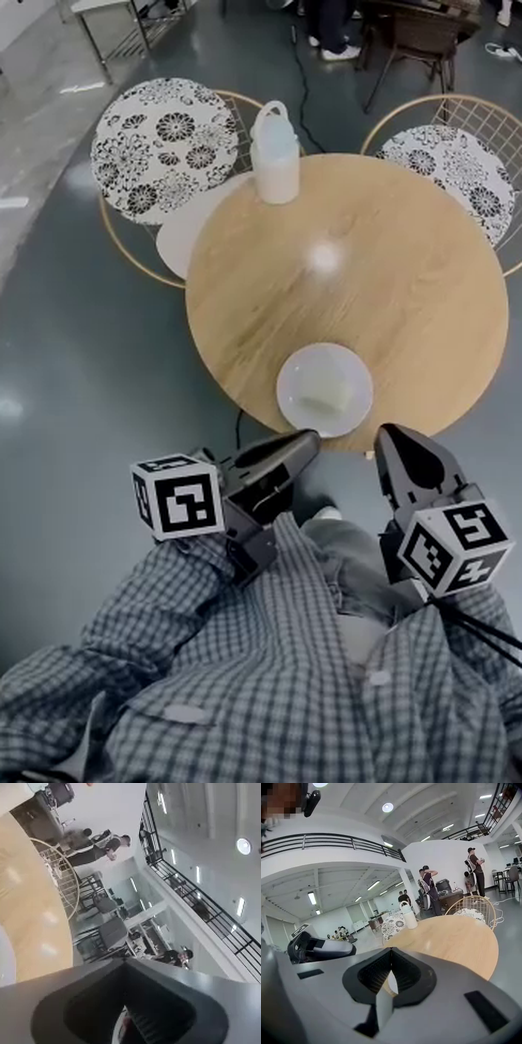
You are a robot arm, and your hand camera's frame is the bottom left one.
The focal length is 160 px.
Could you tell me how far apart point column 233, row 842 and point column 89, row 821 really are?

about 4.77 m

Could you tell me how far apart point column 236, row 901 and point column 86, row 935 really are?

about 4.86 m

Could you tell me how far apart point column 178, row 786 and point column 161, row 1026 really are?

about 7.03 m

Relative to the camera, is point column 233, row 842 nearer than point column 86, row 935? (Y/N)

N

Which is closer: point column 89, row 821, point column 161, row 1026?

point column 161, row 1026

